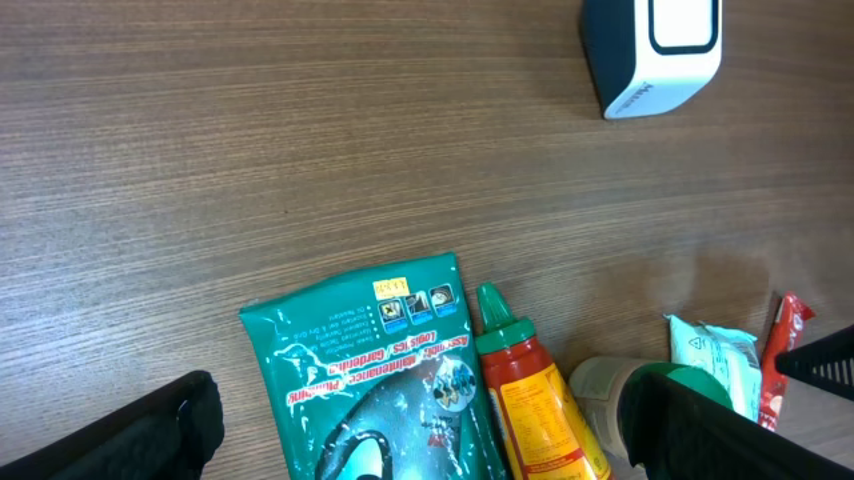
> To look directly at the white scanner, should a person sharing the camera's viewpoint turn right or left?
A) left
B) right
B) right
> If only the white scanner can be moved, which way, left or right, should it go in the camera image to line up with the gripper?
A) left
B) right
A) left
> If a plate must go to the left of both the bottle near (550, 440) and the pack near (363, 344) in the image, which one must it go beside, the bottle near (550, 440) or the pack?
A) the bottle
B) the pack
B) the pack
> For a person facing the camera, which one is on their left, the pack or the bottle near (550, 440)?
A) the pack
B) the bottle
B) the bottle
